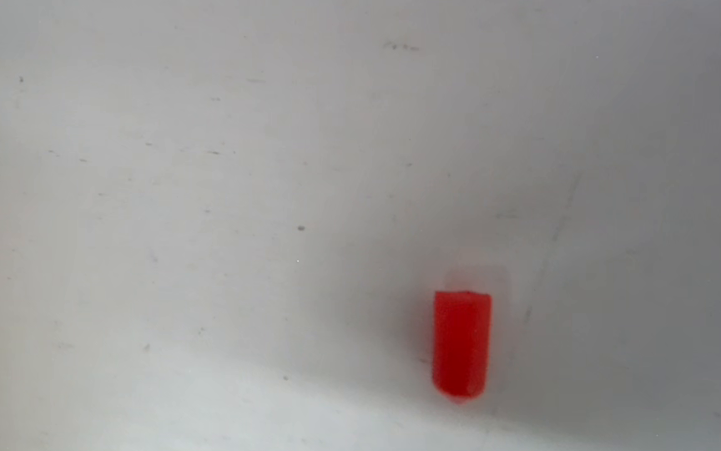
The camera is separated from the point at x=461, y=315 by 13.5 centimeters.
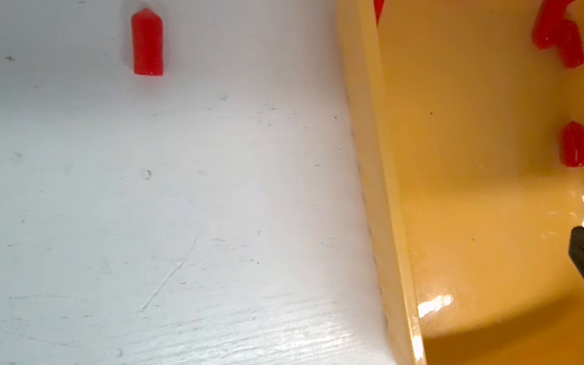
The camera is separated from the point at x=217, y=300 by 22.2 centimeters.
